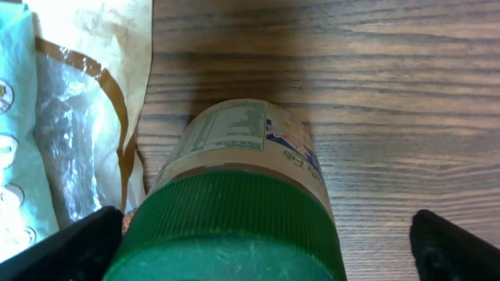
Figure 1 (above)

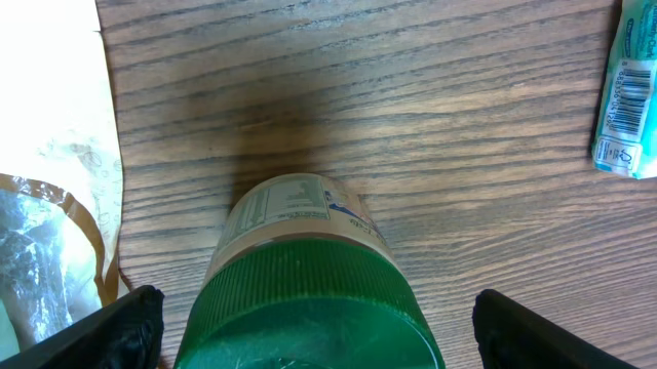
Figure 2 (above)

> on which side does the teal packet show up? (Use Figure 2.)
Right
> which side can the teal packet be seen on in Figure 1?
Left
